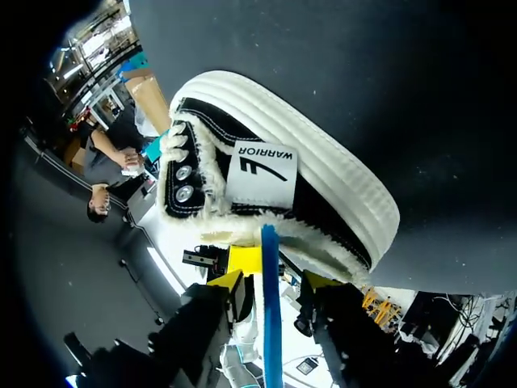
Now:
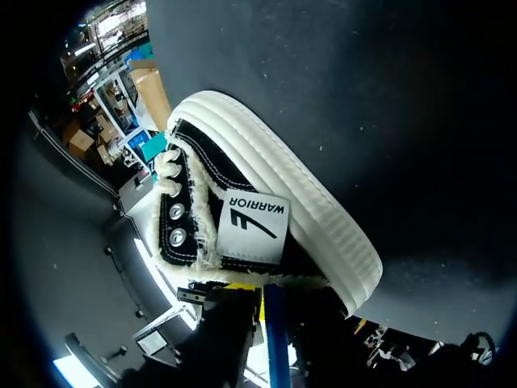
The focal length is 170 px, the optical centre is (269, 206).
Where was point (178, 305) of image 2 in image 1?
hidden
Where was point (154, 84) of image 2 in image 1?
[150, 91]
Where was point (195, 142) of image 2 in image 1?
[200, 113]
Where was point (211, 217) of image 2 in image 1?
[219, 170]
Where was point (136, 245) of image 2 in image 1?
[149, 254]
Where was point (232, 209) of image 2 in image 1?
[241, 157]
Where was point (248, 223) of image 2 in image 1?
[258, 168]
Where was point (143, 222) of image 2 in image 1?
[154, 230]
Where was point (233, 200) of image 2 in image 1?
[242, 150]
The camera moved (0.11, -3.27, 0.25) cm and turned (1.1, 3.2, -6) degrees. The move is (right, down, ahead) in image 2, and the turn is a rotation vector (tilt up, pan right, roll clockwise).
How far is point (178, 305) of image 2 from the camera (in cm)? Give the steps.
Match in image 1: hidden, so can't triangulate
Depth by eye ~ 132.3 cm
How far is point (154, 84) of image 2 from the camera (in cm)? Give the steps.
Match in image 1: (150, 91)
Lens distortion: too large to triangulate
Depth by eye ~ 48.1 cm
